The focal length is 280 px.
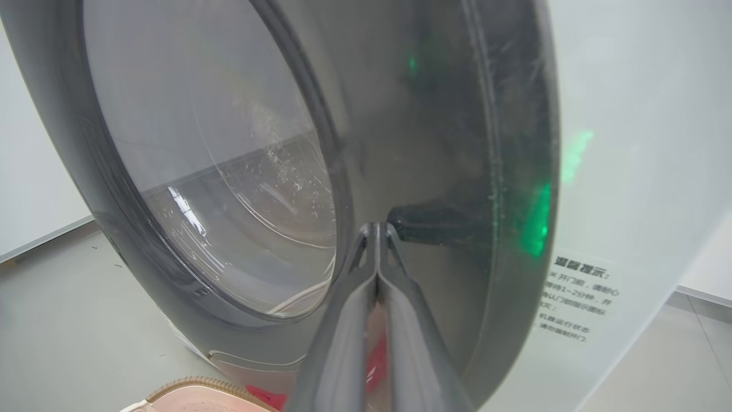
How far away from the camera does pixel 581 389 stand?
11.8 cm

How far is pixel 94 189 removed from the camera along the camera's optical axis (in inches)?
10.24

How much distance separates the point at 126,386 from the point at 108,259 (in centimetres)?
40.5

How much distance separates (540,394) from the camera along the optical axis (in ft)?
0.414

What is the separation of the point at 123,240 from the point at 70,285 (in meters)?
0.608

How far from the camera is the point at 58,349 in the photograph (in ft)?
1.640

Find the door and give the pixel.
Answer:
[445,143]

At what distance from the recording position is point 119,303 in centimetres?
60.9

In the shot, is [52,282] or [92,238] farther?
[92,238]

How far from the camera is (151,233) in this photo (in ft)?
0.935

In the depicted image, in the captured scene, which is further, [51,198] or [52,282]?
[51,198]

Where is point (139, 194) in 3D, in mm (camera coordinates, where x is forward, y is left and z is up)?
(280, 229, 8)

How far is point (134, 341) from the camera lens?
0.534 m

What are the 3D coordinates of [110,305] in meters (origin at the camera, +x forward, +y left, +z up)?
(0.602, 0.566, -0.227)

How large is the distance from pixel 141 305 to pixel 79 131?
53.1 centimetres

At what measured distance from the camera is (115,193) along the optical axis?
267 millimetres

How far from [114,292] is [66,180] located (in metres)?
0.391
